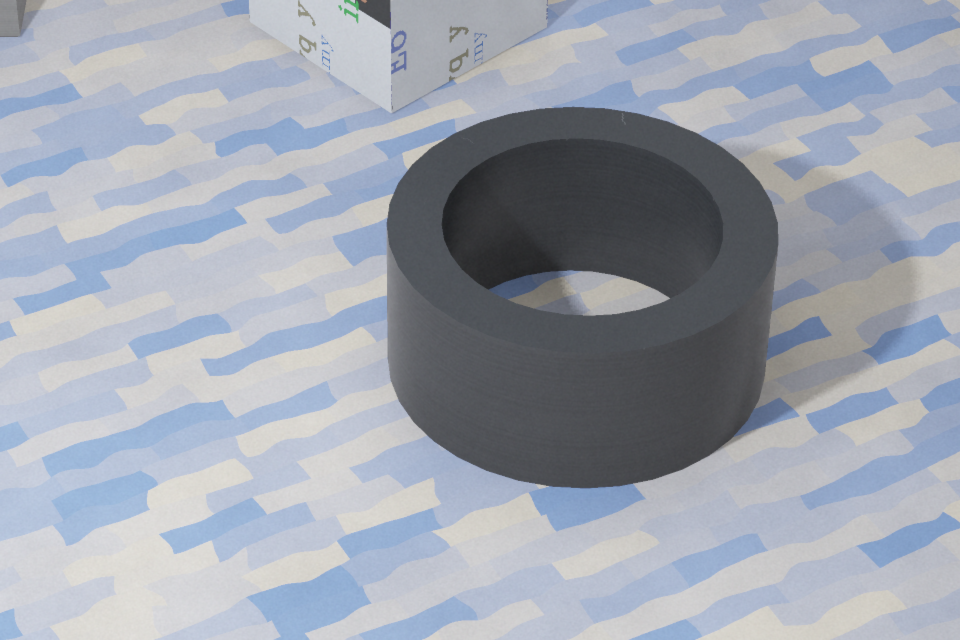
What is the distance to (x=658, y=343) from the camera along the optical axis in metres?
0.75

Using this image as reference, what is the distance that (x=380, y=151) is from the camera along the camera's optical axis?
2.923 ft

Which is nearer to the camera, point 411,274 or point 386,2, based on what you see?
point 411,274

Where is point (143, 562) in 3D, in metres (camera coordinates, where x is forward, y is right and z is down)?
(0.757, -0.087, 0.063)

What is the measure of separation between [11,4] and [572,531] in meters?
0.28

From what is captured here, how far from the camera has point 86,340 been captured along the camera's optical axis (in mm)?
823

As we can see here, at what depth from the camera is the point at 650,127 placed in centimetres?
82.2

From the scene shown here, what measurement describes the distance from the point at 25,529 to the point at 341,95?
207 millimetres

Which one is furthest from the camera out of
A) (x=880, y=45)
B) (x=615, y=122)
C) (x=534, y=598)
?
(x=880, y=45)

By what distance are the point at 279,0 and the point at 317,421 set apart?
0.18 meters

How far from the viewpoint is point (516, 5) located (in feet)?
3.03

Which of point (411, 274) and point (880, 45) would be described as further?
point (880, 45)

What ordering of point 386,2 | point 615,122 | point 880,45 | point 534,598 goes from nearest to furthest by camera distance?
point 534,598 → point 615,122 → point 386,2 → point 880,45

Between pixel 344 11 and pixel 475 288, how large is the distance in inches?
6.34

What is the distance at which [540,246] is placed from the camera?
0.84 meters

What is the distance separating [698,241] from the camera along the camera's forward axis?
816 millimetres

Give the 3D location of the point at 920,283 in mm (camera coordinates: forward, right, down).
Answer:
(847, 127, -11)

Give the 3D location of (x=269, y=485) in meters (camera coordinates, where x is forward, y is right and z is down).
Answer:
(0.780, -0.056, 0.044)

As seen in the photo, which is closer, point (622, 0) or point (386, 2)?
point (386, 2)

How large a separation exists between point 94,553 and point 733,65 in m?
0.28

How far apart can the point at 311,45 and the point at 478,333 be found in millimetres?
195

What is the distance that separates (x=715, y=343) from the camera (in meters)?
0.76

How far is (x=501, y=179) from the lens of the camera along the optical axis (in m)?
0.82
